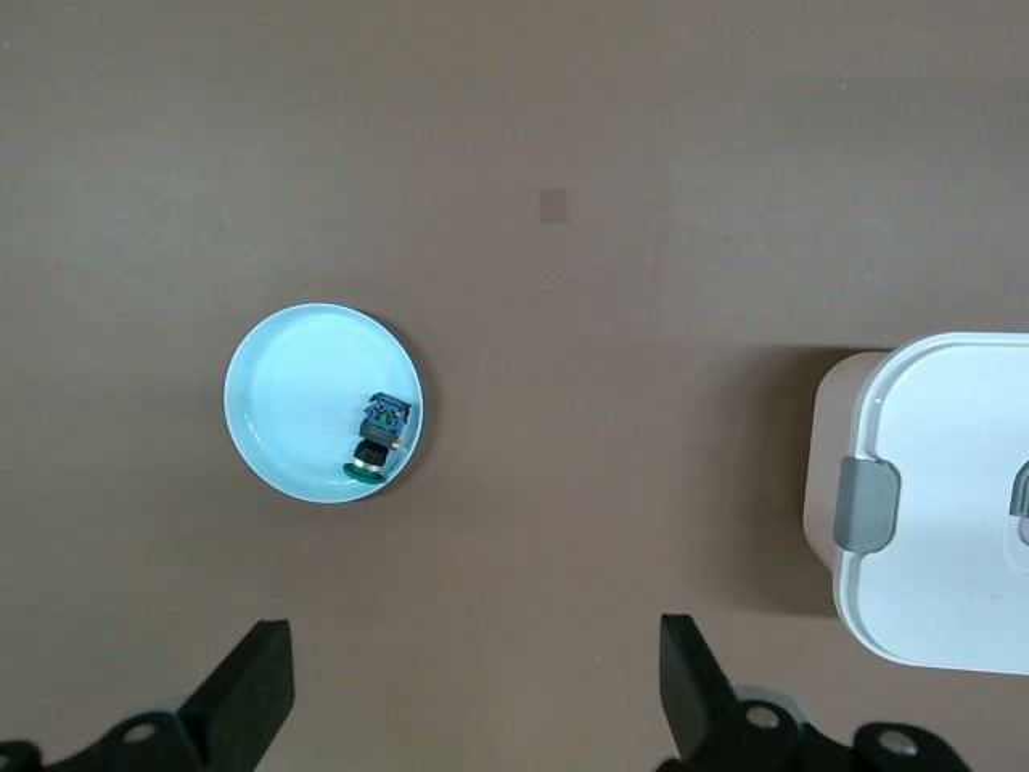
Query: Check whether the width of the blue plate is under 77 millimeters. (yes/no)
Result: no
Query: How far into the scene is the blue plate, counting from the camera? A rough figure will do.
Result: 582 millimeters
